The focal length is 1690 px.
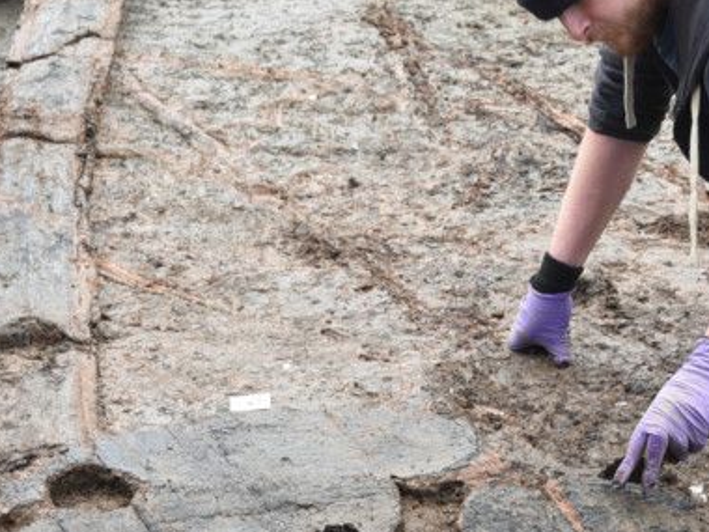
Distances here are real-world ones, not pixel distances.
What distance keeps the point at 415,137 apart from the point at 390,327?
148 centimetres

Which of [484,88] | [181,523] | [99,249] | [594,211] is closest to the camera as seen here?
[181,523]

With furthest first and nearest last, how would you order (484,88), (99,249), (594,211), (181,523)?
(484,88)
(99,249)
(594,211)
(181,523)

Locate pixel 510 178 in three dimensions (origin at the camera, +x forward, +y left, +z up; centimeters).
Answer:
(562, -52, 29)

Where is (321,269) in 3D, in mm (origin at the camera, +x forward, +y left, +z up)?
(5024, 97, -12)

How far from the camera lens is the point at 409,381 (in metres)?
4.32

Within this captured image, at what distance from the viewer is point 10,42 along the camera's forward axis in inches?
283

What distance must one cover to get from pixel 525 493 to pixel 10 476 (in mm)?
1180

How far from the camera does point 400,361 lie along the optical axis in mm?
4438

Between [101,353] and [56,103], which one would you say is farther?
[56,103]

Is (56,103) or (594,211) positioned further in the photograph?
(56,103)

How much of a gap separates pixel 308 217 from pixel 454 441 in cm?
161

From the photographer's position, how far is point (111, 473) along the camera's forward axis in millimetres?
3776

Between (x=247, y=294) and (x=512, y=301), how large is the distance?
76cm

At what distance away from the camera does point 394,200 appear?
5513 millimetres

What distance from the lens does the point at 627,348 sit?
14.8 feet

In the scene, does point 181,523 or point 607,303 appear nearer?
point 181,523

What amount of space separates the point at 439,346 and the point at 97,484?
1127 mm

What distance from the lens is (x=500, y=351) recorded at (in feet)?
14.7

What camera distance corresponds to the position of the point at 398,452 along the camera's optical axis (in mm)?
3874

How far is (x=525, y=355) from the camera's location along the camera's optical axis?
4469 millimetres

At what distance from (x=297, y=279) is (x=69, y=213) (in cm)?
77

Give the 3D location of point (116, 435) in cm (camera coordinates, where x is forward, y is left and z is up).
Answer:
(395, 56, -40)
